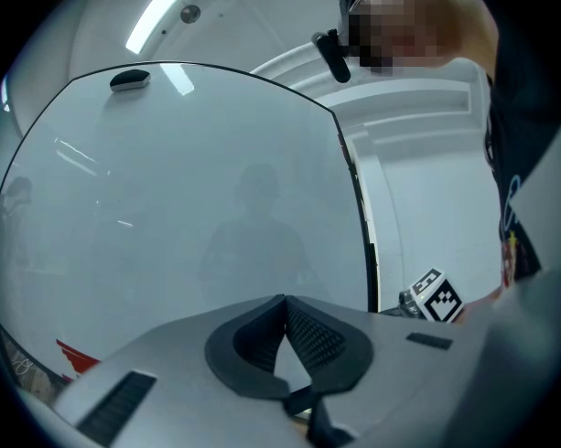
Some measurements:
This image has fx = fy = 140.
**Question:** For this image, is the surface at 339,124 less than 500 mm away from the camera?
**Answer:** No.

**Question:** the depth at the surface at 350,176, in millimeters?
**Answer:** Approx. 396 mm.

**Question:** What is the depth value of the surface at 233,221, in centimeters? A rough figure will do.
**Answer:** Approx. 22 cm.

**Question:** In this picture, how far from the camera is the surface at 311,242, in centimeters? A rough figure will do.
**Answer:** Approx. 27 cm.

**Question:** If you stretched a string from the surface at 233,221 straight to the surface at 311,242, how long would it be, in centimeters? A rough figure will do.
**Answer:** Approx. 16 cm.

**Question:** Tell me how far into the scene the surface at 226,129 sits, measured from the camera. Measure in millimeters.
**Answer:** Approx. 253 mm.

